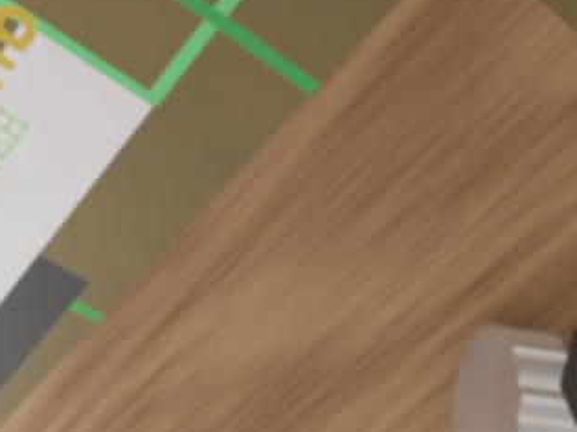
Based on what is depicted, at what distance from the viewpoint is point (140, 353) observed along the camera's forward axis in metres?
0.262

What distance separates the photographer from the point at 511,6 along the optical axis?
0.203 m

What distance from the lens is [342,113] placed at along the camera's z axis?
8.56 inches

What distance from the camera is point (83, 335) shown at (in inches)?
10.12

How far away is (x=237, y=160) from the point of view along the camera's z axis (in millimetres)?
224

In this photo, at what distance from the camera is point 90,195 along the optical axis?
0.229 m
